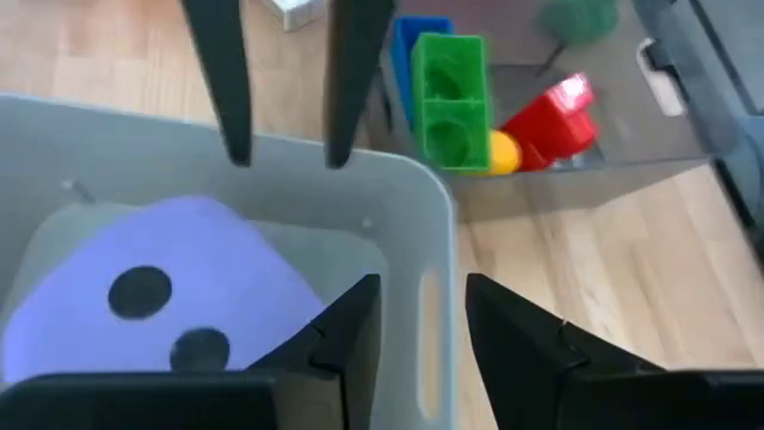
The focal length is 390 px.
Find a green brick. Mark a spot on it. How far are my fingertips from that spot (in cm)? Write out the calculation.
Where the fingertips would meet: at (420, 286), depth: about 11.0 cm
Green brick: at (451, 108), depth: about 17.8 cm
Forward = object depth - fingertip depth = 17.8 - 11.0 = 6.8 cm
Right of the fingertips: about 2.1 cm
Down from the fingertips: about -7.0 cm
Distance = sqrt(forward^2 + right^2 + down^2) = sqrt(6.8^2 + 2.1^2 + (-7.0)^2) = 10.0 cm
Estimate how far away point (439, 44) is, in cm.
18.0
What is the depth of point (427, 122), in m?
0.177
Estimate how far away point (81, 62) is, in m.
0.228
